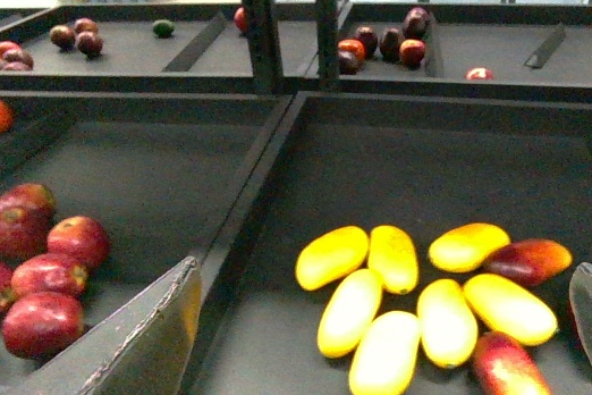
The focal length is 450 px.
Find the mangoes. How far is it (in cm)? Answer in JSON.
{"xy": [383, 358], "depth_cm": 48.4}
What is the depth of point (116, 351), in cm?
7.0
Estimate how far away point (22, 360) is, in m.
0.538
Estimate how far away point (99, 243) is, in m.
0.656
